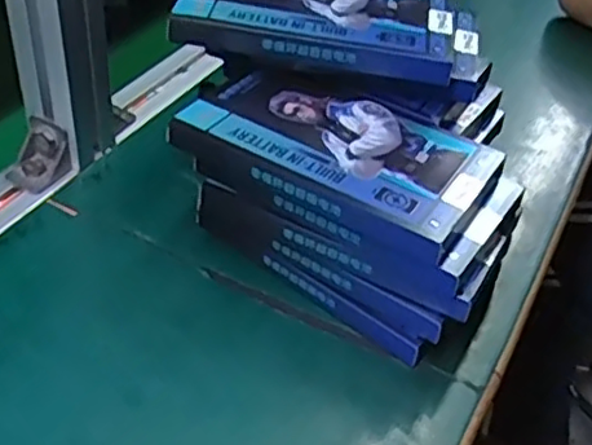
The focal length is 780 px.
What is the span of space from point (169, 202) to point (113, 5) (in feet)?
0.840

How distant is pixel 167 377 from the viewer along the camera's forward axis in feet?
1.349

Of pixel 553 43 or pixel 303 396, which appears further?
pixel 553 43

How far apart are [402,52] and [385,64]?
0.011 m

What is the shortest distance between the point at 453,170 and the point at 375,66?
8.0 cm

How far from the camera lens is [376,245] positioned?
0.402 meters

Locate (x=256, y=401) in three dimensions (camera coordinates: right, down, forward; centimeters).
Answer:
(-2.1, 9.4, 40.6)

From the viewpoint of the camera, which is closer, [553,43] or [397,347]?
[397,347]

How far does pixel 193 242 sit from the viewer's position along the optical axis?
482 millimetres

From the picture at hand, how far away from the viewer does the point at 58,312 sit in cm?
43.3

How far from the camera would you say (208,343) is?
0.428 metres

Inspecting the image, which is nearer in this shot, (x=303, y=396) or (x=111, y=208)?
(x=303, y=396)

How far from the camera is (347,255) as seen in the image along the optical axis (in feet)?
1.374

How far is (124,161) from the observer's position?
1.776ft

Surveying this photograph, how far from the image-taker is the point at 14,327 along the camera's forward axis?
16.60 inches

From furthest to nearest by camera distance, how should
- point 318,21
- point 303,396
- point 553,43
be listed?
point 553,43, point 318,21, point 303,396

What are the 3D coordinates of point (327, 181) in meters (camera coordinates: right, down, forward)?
(0.016, -0.021, 0.400)

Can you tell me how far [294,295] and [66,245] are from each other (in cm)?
14.1

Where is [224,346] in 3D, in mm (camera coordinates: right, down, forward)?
(-39, 68, 428)

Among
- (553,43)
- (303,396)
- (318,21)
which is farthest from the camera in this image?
(553,43)

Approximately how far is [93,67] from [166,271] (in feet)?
0.469

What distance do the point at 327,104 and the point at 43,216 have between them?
19.0 cm

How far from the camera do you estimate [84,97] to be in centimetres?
50.4
